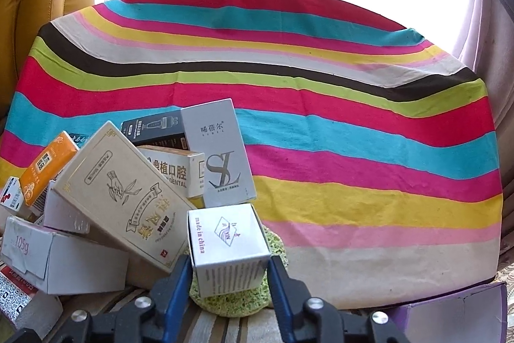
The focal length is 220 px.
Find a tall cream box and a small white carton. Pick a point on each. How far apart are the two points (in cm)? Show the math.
Tall cream box: pixel (109, 181), depth ≈ 11.2 cm
Small white carton: pixel (227, 244), depth ≈ 11.6 cm
Difference in the image plane ≈ 7.4 cm
Depth difference = 11.6 - 11.2 = 0.4 cm
Straight-line distance = sqrt(difference in the image plane^2 + depth difference^2) = sqrt(7.4^2 + 0.4^2) = 7.4 cm
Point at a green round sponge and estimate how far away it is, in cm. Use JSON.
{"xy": [244, 303], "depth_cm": 14.4}
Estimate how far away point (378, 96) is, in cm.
31.1
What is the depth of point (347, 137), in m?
0.248
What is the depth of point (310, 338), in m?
0.065
